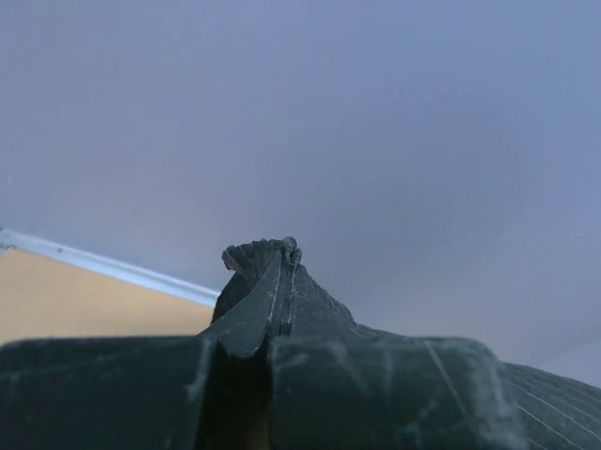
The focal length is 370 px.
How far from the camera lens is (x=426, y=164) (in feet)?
1.54

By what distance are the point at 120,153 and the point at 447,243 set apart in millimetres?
487

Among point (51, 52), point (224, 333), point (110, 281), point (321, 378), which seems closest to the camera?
point (321, 378)

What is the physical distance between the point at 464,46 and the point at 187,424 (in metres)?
0.42

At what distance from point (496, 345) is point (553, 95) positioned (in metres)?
0.57

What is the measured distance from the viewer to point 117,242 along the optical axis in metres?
0.58

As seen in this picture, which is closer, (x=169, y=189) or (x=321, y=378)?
(x=321, y=378)

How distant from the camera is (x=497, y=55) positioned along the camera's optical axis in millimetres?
369

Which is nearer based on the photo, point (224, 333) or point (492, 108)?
point (224, 333)

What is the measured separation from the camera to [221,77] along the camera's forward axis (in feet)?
1.31

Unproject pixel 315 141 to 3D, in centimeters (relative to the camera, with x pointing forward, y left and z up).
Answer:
(45.3, -1.5, 11.0)

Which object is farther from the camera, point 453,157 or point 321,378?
point 453,157

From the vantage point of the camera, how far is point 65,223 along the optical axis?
0.55 metres

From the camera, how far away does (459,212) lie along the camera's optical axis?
0.53m

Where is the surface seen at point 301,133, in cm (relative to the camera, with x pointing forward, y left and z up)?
(44.6, 0.2, 11.8)

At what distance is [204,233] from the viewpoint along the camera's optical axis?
56.7cm

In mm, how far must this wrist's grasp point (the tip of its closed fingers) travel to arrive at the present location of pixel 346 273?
487

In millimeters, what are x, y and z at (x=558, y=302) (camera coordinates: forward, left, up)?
(674, -473, -134)

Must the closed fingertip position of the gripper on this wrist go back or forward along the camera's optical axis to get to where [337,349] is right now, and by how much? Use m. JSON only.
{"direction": "back", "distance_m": 0.116}

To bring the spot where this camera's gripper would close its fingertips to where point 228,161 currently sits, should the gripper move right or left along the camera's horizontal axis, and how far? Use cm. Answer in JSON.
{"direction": "left", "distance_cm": 9.1}

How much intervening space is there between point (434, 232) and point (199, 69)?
0.39 metres

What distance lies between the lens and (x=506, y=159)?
0.46 metres

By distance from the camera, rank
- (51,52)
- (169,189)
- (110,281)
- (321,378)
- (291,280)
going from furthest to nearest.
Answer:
(110,281), (169,189), (51,52), (291,280), (321,378)

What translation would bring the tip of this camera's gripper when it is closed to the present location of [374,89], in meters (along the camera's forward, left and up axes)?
(0.252, -0.084, 0.171)

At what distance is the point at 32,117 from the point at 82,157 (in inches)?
2.62

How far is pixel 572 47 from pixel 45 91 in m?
0.56

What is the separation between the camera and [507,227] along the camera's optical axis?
1.793 feet
